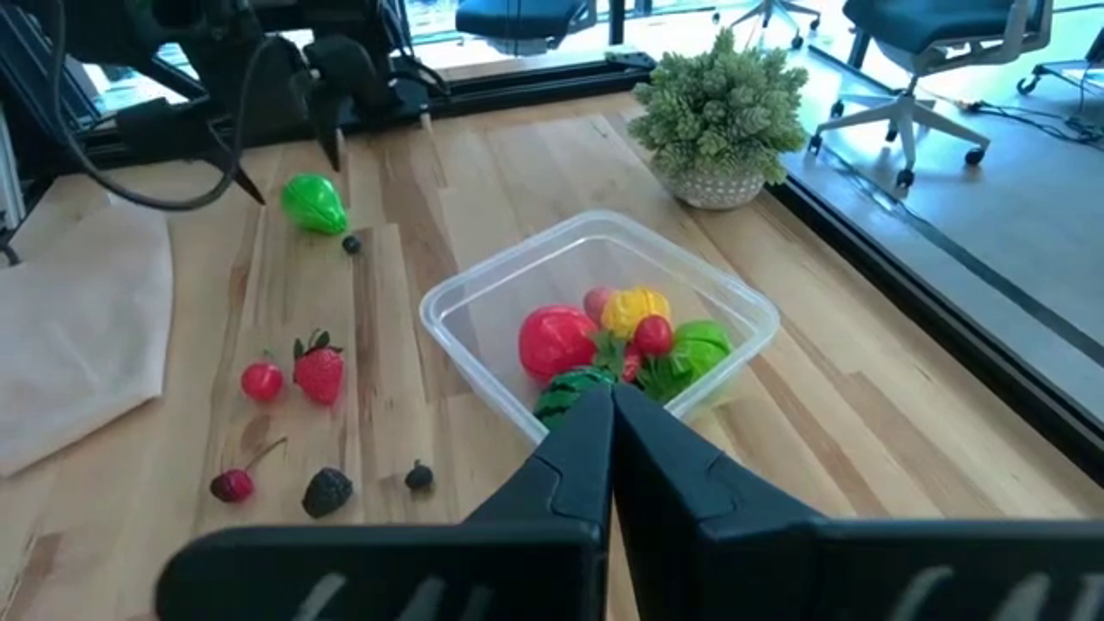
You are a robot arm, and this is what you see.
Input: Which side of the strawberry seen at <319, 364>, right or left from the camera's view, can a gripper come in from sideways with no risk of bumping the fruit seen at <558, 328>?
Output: left
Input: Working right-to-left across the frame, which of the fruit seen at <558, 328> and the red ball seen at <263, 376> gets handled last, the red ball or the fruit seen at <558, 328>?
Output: the red ball
